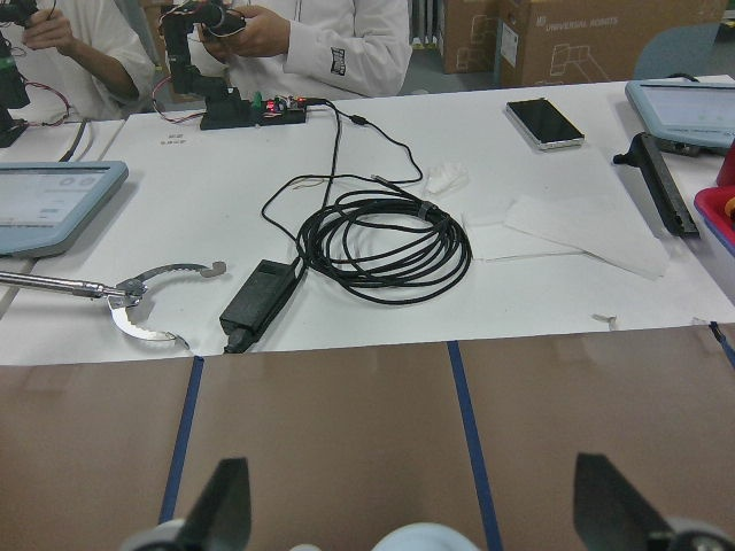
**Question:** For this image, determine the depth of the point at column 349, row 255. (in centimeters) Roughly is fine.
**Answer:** It's about 69 centimeters away.

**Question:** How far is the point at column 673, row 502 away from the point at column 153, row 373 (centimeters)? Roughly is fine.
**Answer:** Around 44 centimeters.

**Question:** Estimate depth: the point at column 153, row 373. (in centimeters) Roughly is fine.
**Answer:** The camera is 49 centimeters from the point at column 153, row 373.

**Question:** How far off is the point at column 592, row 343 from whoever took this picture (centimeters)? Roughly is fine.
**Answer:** 48 centimeters.

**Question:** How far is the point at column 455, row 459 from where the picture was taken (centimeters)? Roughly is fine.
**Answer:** 41 centimeters, roughly.

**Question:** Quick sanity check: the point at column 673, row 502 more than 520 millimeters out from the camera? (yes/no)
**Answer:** no

